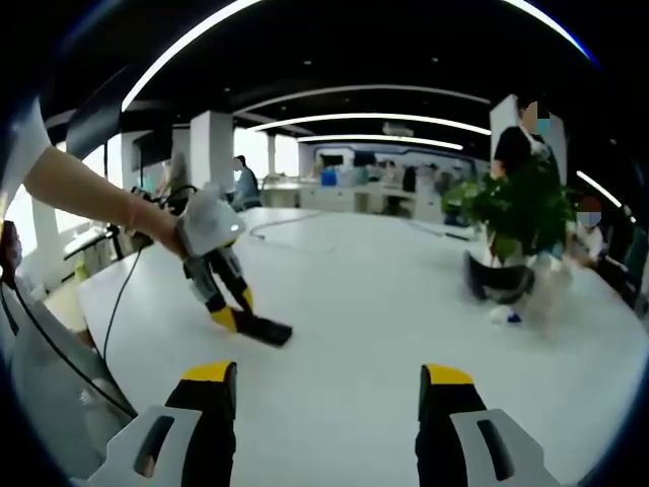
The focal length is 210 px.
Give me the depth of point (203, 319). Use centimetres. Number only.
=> 32.0
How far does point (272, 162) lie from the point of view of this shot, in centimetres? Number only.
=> 487.4
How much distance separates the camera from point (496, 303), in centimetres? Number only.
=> 34.8
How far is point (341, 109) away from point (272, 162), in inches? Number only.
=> 85.4
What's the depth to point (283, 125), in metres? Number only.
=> 4.487
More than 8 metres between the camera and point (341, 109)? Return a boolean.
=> False
